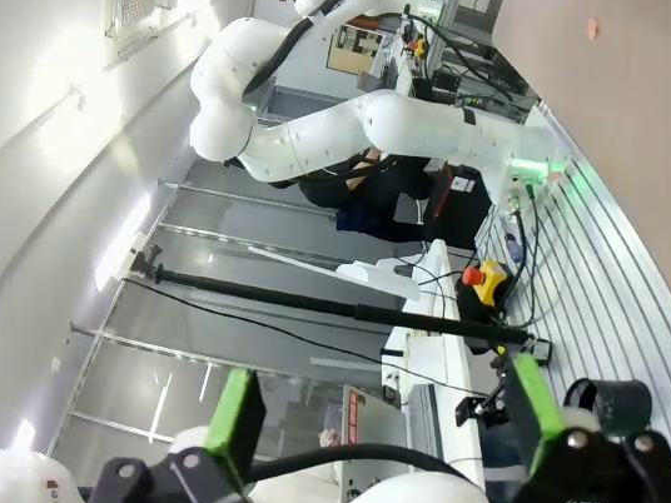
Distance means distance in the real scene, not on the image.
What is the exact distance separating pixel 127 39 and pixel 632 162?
300.8 centimetres

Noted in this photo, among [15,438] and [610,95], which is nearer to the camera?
[610,95]

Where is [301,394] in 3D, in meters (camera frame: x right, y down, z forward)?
(-0.242, 0.981, 2.978)

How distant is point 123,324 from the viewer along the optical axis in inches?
107.22

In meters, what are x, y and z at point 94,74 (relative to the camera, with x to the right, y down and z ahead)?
(-1.450, -1.045, 2.280)

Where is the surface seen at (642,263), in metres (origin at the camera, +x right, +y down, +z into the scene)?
(0.434, 0.018, 0.534)

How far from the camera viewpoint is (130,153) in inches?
120.31

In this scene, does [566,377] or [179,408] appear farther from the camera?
[179,408]

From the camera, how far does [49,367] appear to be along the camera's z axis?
7.435 ft

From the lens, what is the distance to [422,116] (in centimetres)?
77.6

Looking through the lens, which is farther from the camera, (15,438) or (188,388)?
(188,388)

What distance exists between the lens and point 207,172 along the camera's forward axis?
159.63 inches

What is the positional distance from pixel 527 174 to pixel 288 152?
0.468m

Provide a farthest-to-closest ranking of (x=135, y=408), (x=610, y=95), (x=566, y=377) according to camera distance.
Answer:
1. (x=135, y=408)
2. (x=566, y=377)
3. (x=610, y=95)

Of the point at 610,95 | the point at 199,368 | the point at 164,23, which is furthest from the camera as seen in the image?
the point at 164,23

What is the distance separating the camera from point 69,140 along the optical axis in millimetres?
2200

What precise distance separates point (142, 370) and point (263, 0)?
16.304 feet

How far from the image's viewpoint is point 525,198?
859 millimetres

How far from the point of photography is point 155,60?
3.074 meters

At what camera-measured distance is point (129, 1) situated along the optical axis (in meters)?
2.375

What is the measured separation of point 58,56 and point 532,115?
2.226m

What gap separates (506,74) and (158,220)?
274.3 centimetres

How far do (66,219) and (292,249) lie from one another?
1885 mm
